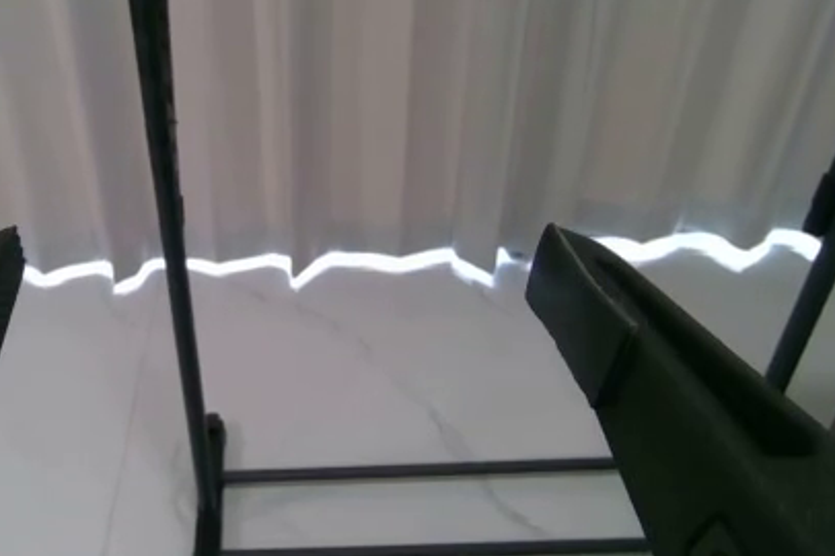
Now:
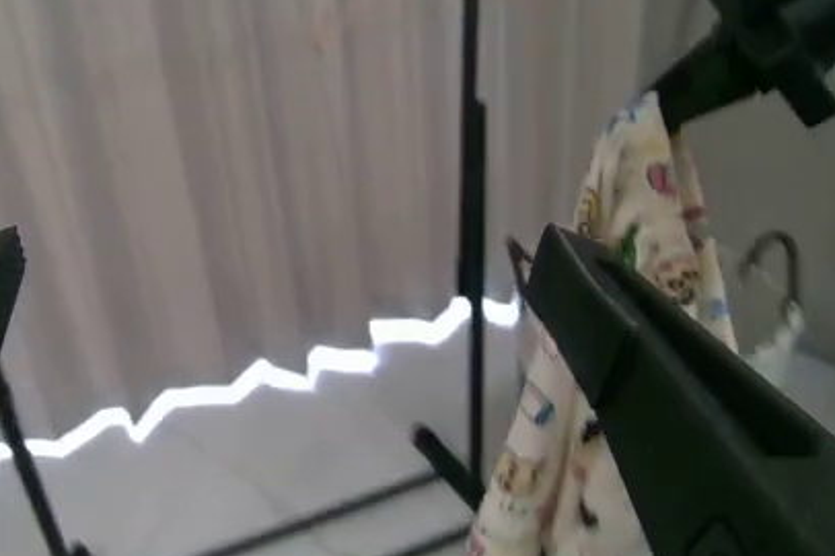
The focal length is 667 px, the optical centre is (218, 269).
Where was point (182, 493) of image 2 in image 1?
[331, 387]
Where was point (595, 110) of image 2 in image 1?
out of view
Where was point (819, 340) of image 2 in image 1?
out of view
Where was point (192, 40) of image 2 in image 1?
out of view
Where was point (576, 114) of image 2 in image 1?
out of view
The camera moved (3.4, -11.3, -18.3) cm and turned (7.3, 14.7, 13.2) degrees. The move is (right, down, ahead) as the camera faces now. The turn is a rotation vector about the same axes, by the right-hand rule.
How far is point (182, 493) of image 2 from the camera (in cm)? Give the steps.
Match in image 1: (331, 387)
Lens distortion: small
With the camera's turn undone = (331, 387) rotated by (-7.3, -14.7, -13.2) degrees = (195, 464)
Disparity in y = 464 − 493 = -29 px
Pixels from centre = 464 − 269 = 195 px
Depth = (focal length × move down − pixels from centre × move ahead) ÷ disparity = (667 × (-11.3) − 195 × (-18.3)) ÷ (-29) = (-7537.1 − (-3568.5)) ÷ (-29) = -3968.6 ÷ (-29) = 136.8 cm
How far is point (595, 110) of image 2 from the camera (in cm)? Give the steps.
Match in image 1: out of view, so can't triangulate
Estimated depth ≈ 177.1 cm
